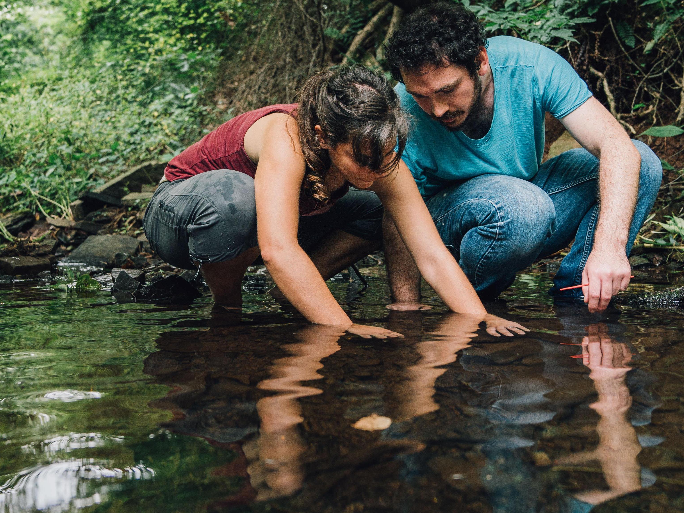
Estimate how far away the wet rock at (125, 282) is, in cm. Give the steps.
Edge pixels: (114, 281), (144, 281)
Physical size ≈ 17.9 cm
Size in the image = 144 − 114 = 30 px
Focal length ≈ 650 px
Distance = focal length × physical size ÷ size in the image = 650 × 17.9 ÷ 30 = 387.8 cm
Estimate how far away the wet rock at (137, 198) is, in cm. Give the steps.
Edge pixels: (121, 199), (150, 199)
Physical size ≈ 28.6 cm
Size in the image = 150 − 121 = 29 px
Distance = focal length × physical size ÷ size in the image = 650 × 28.6 ÷ 29 = 641.0 cm
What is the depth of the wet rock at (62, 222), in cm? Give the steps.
Edge pixels: (45, 220), (75, 224)
Physical size ≈ 28.2 cm
Size in the image = √((75 − 45)² + (224 − 220)²) = 30 px
Distance = focal length × physical size ÷ size in the image = 650 × 28.2 ÷ 30 = 611.0 cm
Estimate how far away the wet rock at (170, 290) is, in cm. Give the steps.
Edge pixels: (135, 291), (197, 295)
Physical size ≈ 34.1 cm
Size in the image = √((197 − 135)² + (295 − 291)²) = 62 px
Distance = focal length × physical size ÷ size in the image = 650 × 34.1 ÷ 62 = 357.5 cm
